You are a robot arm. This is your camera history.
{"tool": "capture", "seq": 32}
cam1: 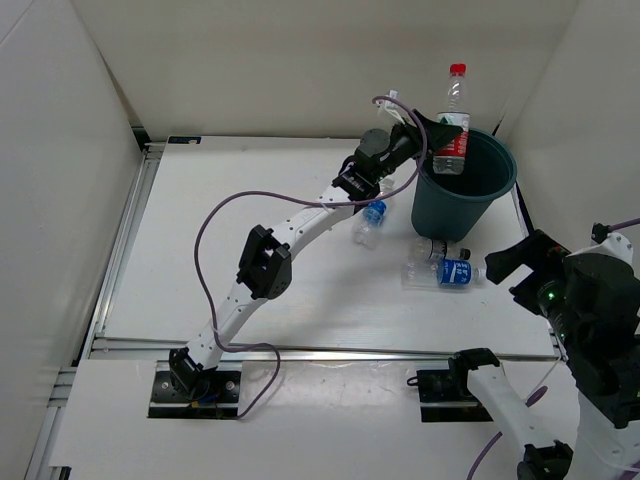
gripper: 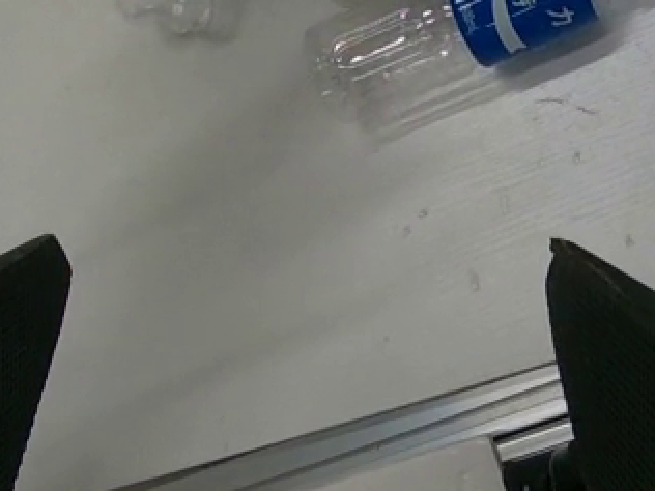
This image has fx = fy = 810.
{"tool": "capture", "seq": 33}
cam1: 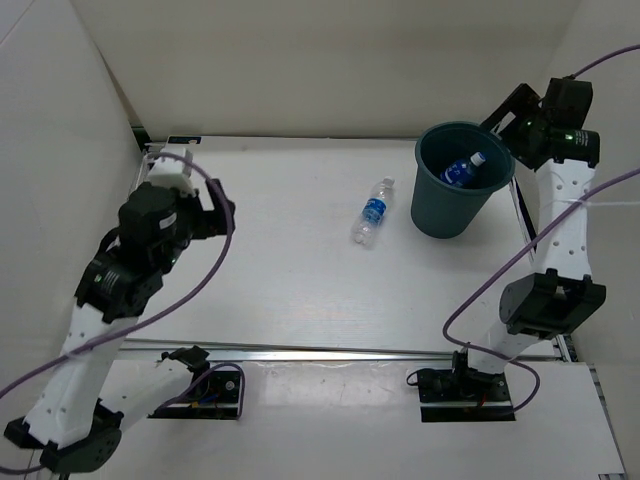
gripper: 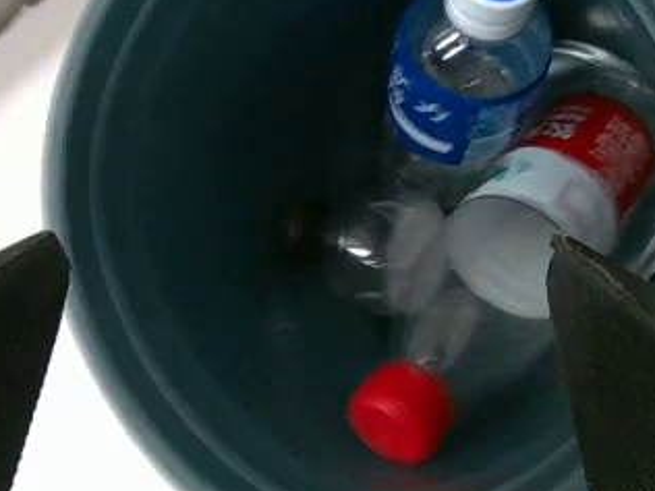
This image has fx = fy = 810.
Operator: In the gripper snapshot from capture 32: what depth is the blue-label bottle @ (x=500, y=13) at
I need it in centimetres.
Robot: 42.4 centimetres.
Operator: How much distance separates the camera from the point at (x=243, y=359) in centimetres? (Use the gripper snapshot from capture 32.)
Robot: 56.1 centimetres.
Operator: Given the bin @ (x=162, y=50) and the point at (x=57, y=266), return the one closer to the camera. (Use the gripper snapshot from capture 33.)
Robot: The point at (x=57, y=266).
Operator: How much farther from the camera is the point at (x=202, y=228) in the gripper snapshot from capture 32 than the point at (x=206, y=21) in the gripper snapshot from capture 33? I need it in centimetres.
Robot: 27.4 centimetres.
